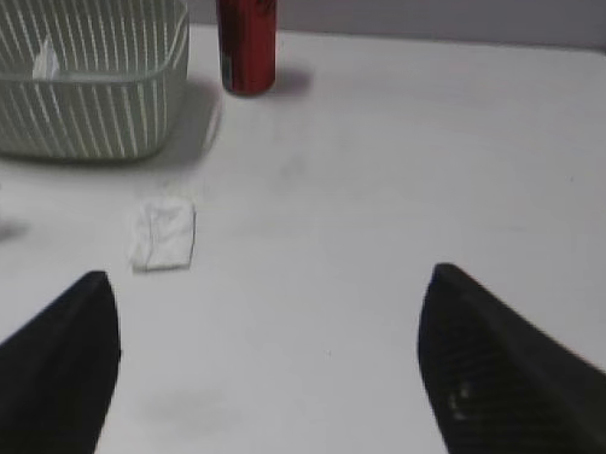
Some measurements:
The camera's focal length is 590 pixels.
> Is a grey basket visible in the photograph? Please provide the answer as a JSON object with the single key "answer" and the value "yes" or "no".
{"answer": "yes"}
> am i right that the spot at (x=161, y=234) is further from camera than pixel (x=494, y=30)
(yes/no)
No
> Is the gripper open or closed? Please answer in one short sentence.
The gripper is open.
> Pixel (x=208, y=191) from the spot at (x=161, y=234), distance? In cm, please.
It's about 6.1 cm.
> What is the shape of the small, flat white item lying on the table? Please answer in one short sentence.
The item is roughly rectangular.
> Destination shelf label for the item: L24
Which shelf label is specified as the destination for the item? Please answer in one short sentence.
The specified destination shelf label is L24.
